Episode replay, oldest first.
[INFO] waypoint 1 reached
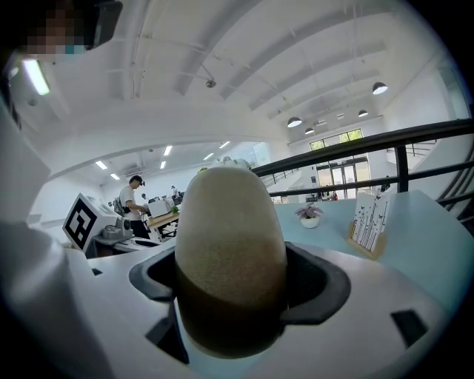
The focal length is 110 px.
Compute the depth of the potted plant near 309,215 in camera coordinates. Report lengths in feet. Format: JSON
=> {"value_ft": 1.1}
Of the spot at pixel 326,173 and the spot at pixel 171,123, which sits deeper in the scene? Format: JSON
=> {"value": "spot at pixel 326,173"}
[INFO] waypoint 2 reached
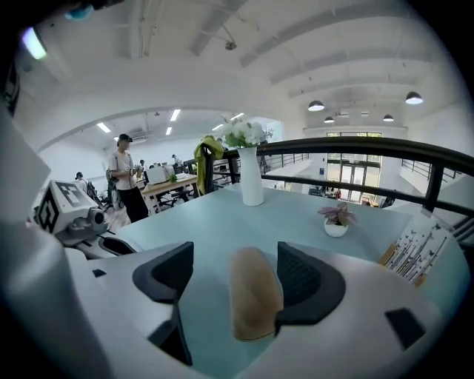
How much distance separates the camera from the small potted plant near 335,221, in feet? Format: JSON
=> {"value_ft": 0.7}
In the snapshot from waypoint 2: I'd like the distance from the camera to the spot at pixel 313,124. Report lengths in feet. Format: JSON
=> {"value_ft": 15.3}
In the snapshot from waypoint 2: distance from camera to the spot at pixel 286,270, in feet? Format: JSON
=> {"value_ft": 0.2}
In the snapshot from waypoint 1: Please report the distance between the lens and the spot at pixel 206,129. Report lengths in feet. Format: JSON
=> {"value_ft": 9.6}
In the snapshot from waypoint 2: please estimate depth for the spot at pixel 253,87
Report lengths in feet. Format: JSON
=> {"value_ft": 9.3}
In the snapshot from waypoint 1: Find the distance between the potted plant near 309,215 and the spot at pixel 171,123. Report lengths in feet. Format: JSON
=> {"value_ft": 10.4}
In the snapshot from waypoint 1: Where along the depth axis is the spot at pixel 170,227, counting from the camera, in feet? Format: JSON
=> {"value_ft": 8.6}
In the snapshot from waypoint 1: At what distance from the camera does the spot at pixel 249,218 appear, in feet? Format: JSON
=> {"value_ft": 0.3}
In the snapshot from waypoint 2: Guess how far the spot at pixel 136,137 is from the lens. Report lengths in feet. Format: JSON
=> {"value_ft": 12.2}
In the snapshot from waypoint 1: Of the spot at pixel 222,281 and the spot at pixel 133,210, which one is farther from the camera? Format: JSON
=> {"value": "spot at pixel 133,210"}
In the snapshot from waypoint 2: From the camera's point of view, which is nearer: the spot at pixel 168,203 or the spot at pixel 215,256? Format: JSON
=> {"value": "spot at pixel 215,256"}
